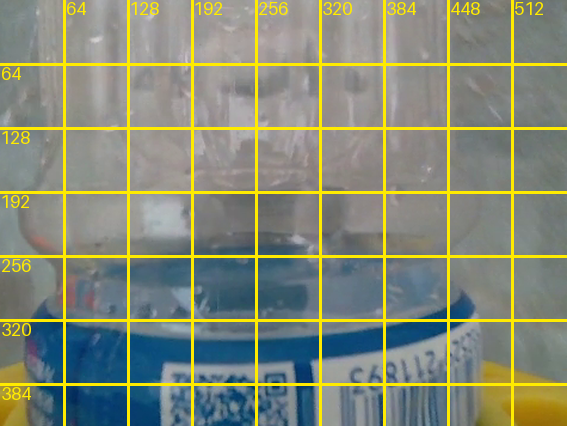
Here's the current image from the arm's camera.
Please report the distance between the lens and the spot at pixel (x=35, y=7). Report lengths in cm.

11.7 cm

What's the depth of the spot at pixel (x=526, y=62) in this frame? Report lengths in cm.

11.4 cm

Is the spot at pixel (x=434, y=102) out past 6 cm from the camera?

yes

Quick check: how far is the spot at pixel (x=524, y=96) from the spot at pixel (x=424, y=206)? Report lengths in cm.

3.6 cm

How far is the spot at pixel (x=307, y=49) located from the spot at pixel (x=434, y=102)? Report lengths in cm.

3.4 cm

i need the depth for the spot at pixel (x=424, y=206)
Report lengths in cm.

11.4 cm

